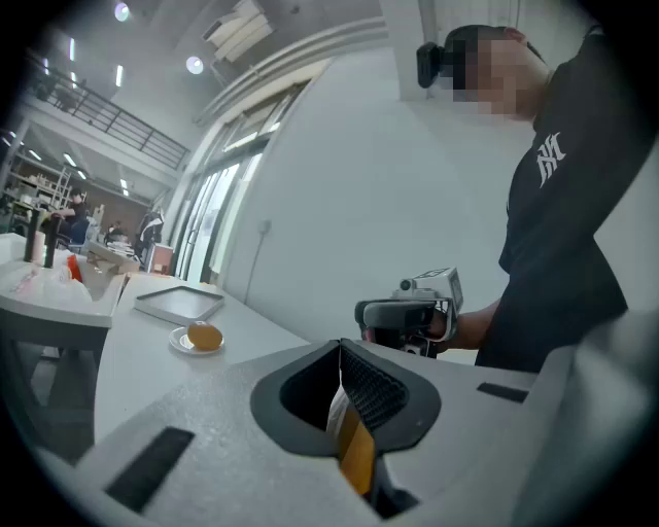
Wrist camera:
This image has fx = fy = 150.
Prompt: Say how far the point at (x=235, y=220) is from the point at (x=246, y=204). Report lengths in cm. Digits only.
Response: 16.0

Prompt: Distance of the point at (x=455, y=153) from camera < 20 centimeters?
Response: no

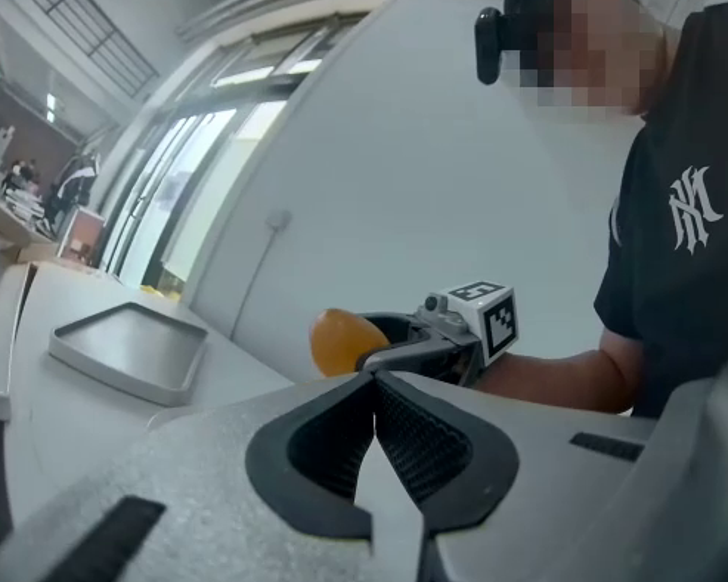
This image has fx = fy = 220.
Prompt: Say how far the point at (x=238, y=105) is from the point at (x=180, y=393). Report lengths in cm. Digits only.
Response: 249.6

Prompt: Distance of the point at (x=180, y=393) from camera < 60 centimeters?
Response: yes

